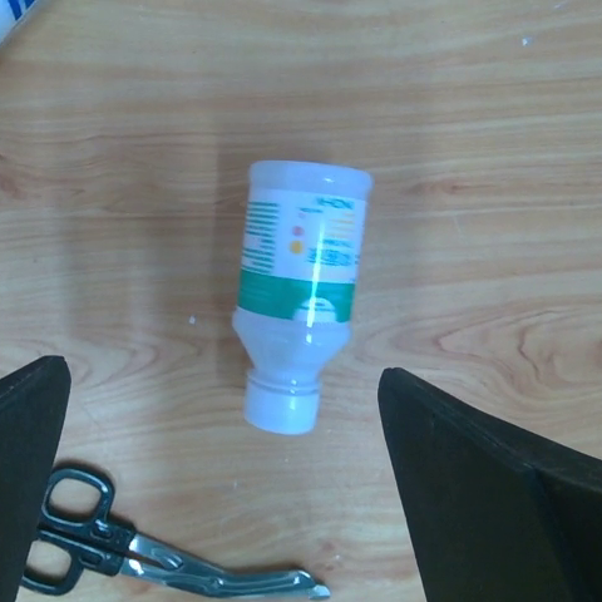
Measured from the camera, the white bottle near x=305, y=226 is 186 millimeters away.
Horizontally, the white bottle near x=305, y=226 is offset from the gripper to the right.
